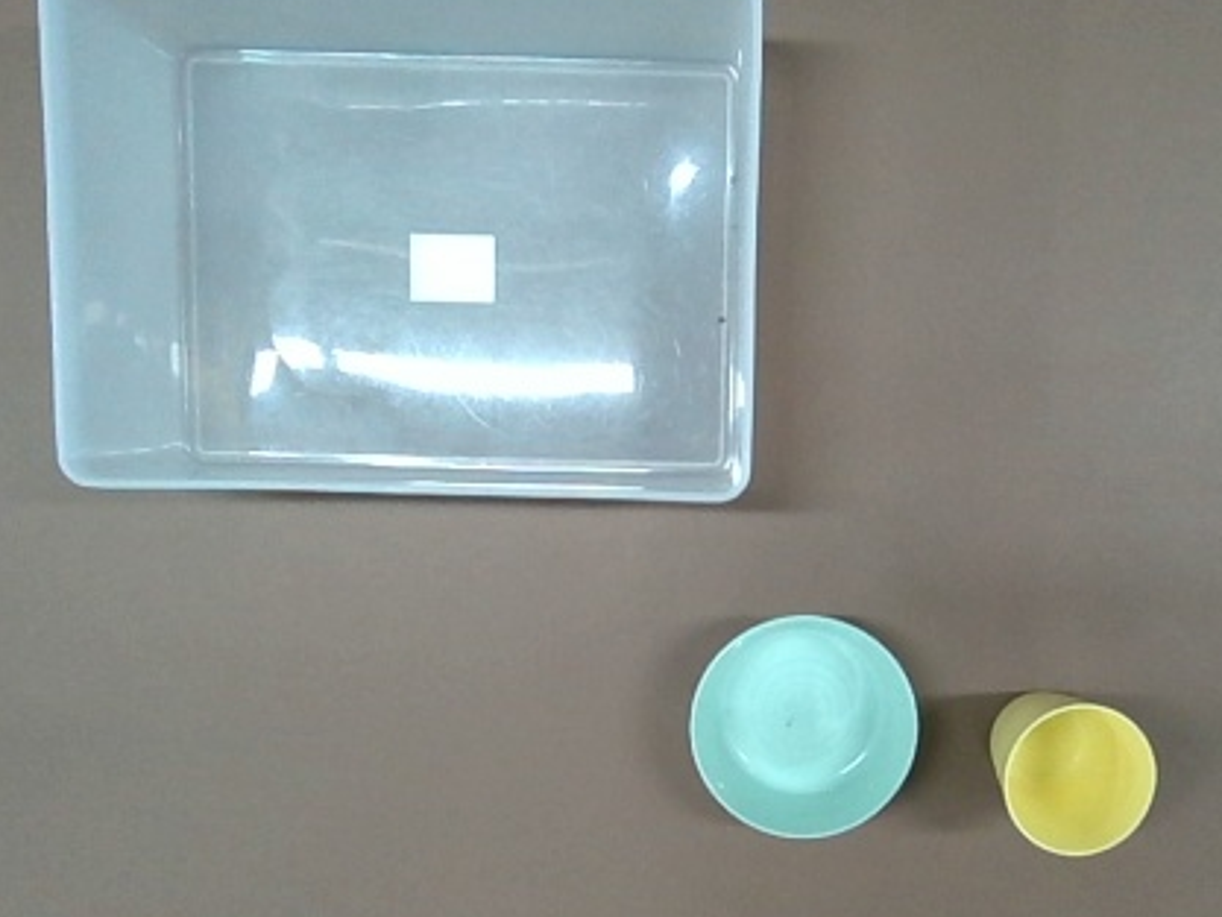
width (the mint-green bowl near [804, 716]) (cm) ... 12
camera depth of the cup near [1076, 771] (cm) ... 63
